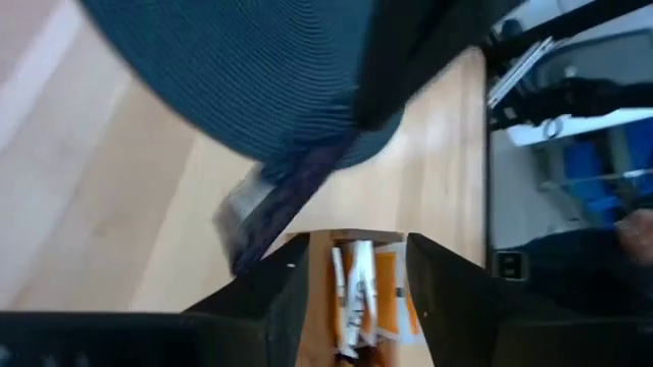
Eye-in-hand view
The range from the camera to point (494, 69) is 0.674 m.
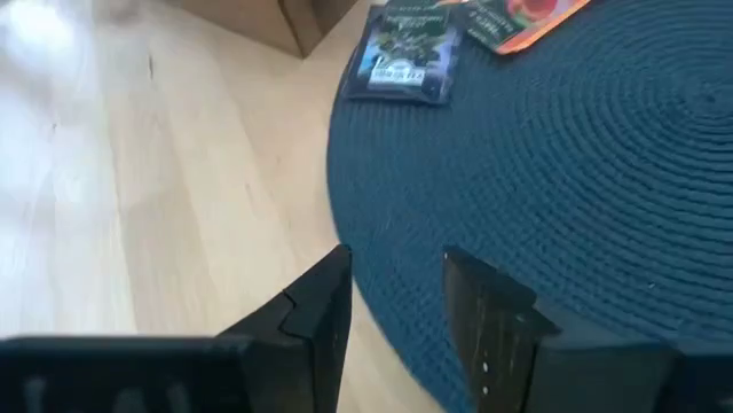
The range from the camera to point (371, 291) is 0.175 m.
